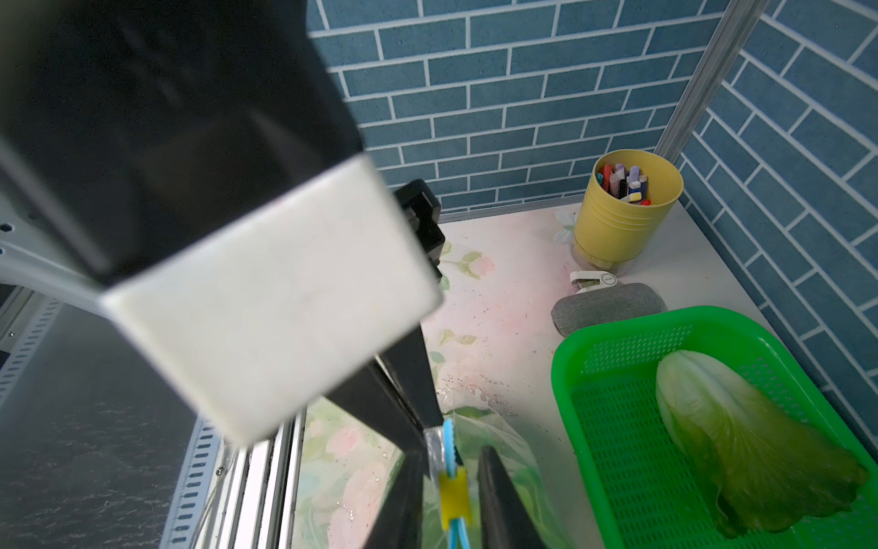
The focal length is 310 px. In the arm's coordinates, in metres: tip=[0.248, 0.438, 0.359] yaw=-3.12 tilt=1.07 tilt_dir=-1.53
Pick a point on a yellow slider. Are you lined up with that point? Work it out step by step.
Yellow slider: pixel (454, 498)
Spot straight below the gripper: (454, 501)
Gap right in the image ≈ 0.003 m
Gap up in the image ≈ -0.009 m
Image right, in the arm's axes = (cos(yaw), sin(yaw)) = (cos(-3.12), sin(-3.12)) = (-1.000, -0.022)
Image up, in the arm's axes = (-sin(yaw), cos(yaw)) = (0.022, -1.000)
Move = gap right · image right + gap up · image up = 0.003 · (-1.000, -0.022) + (-0.009) · (0.022, -1.000) = (-0.003, 0.009) m
Goal = tip + move = (0.248, 0.438) + (-0.003, 0.009) = (0.245, 0.447) m
Distance to move = √((-0.003)² + 0.009²) = 0.009 m
Lined up (within 0.02 m)? 0.009 < 0.02, so yes
